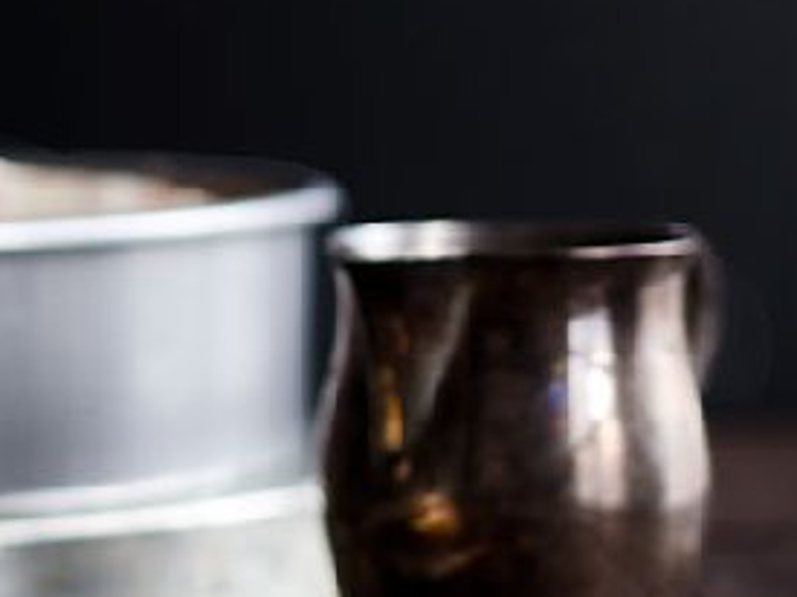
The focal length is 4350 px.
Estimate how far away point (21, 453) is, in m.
0.85
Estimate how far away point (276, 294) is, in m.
0.89
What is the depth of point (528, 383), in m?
0.77
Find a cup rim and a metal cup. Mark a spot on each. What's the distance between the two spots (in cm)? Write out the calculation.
Cup rim: at (511, 239), depth ≈ 81.9 cm
Metal cup: at (517, 459), depth ≈ 77.5 cm
Gap across the image ≈ 4.3 cm
Depth gap = 81.9 - 77.5 = 4.4 cm
Straight-line distance = sqrt(gap across the image^2 + depth gap^2) = sqrt(4.3^2 + 4.4^2) = 6.2 cm
